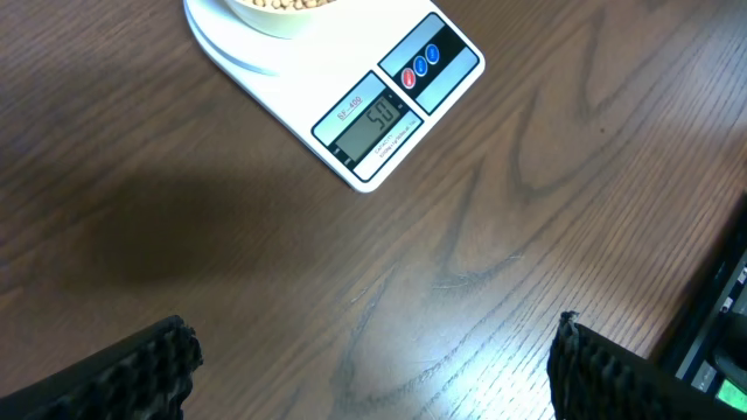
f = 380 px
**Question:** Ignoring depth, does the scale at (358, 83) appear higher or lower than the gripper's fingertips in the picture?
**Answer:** Higher

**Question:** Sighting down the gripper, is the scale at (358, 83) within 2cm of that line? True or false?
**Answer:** False

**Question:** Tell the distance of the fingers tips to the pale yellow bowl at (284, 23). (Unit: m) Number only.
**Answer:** 0.213

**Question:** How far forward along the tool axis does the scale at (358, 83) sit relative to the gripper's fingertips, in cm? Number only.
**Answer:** 22.1

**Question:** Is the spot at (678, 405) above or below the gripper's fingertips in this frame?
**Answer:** Below

